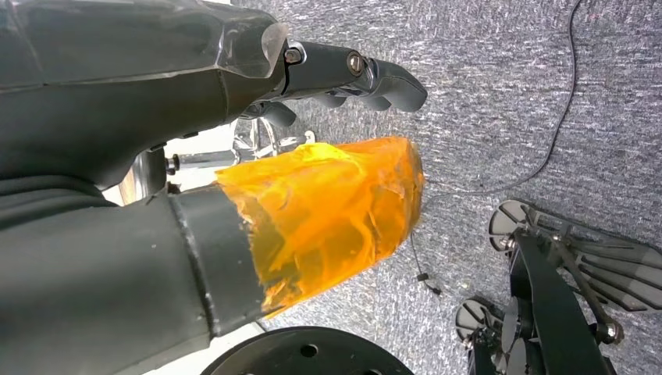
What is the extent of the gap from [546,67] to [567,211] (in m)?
0.193

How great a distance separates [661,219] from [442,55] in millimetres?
361

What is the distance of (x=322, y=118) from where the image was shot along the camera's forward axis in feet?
2.565

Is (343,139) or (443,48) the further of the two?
(343,139)

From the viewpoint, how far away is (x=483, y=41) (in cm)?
49.7

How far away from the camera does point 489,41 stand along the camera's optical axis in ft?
1.612

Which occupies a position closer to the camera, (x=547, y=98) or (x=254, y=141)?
(x=547, y=98)

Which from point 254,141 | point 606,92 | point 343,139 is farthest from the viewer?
point 254,141

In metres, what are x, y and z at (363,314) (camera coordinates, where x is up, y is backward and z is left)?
(-0.295, -0.801, -0.077)

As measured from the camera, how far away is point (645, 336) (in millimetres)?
412

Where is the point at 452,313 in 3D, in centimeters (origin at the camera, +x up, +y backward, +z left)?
(-22.5, -61.5, -22.2)

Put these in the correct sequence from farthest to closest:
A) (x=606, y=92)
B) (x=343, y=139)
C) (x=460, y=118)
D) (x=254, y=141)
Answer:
(x=254, y=141) > (x=343, y=139) > (x=460, y=118) > (x=606, y=92)

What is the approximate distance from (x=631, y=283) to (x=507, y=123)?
24.9 centimetres

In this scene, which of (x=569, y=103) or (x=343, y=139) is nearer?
(x=569, y=103)

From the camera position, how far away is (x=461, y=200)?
0.564 m

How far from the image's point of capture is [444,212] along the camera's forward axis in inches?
23.31

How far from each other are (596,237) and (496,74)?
0.256 metres

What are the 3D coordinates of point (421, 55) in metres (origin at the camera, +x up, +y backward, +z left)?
(0.230, -0.575, -0.155)

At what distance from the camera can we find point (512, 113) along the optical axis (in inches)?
18.99

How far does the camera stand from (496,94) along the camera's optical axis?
0.495m

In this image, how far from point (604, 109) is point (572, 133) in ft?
0.137

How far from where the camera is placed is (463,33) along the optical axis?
51.7 cm

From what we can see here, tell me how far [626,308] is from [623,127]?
21.8cm
